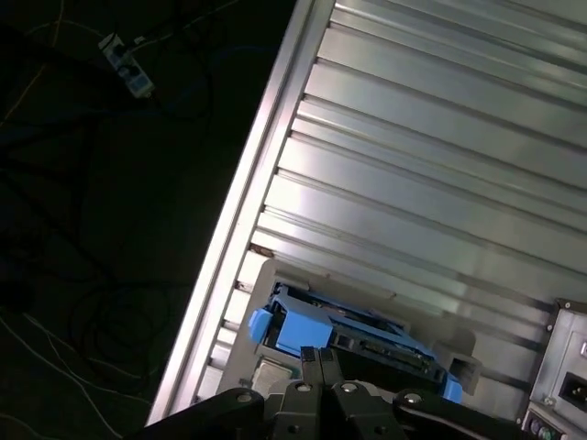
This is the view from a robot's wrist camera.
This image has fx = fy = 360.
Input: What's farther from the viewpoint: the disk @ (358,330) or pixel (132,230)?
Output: I think pixel (132,230).
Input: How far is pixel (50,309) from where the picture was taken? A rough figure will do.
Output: It's about 119 centimetres away.
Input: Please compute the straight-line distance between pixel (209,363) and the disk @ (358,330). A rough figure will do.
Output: I'd say 20 centimetres.
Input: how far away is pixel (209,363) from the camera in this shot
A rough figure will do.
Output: Around 36 centimetres.
